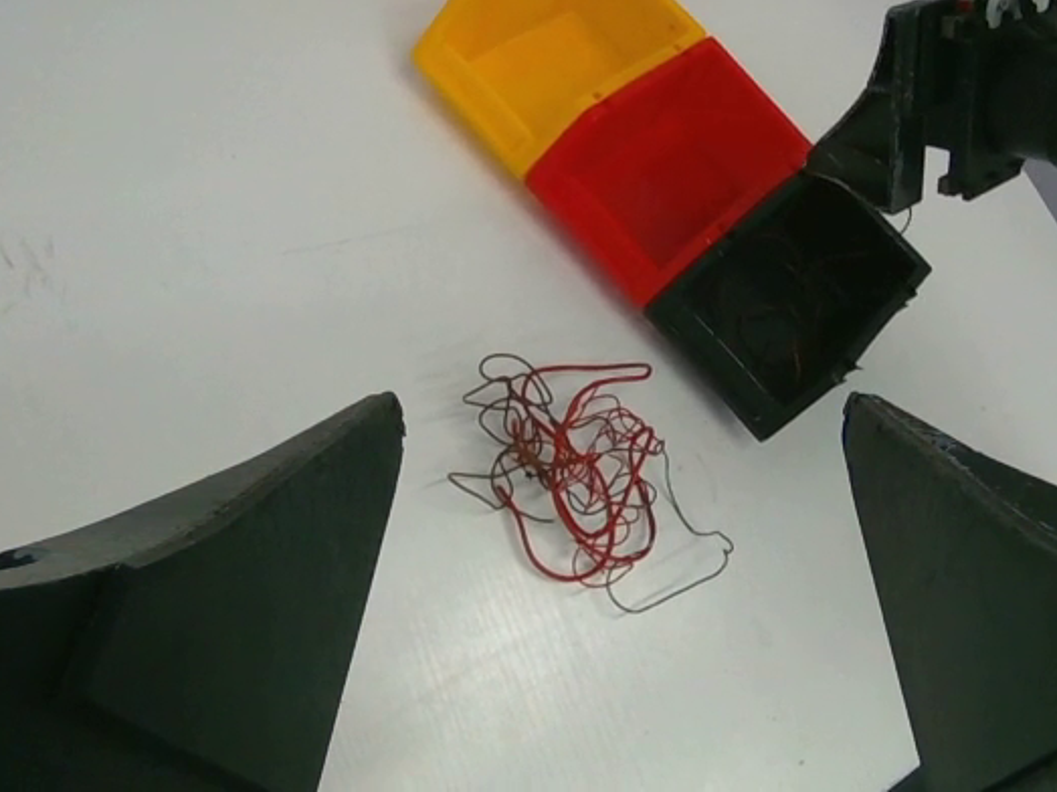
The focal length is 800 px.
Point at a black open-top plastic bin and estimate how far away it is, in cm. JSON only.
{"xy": [775, 316], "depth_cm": 60.3}
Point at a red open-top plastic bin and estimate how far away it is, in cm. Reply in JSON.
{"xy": [653, 174], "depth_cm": 61.6}
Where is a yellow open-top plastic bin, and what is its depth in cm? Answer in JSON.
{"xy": [554, 29], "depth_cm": 64.0}
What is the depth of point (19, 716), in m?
0.06
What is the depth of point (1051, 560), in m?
0.08
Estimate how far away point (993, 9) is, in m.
0.35
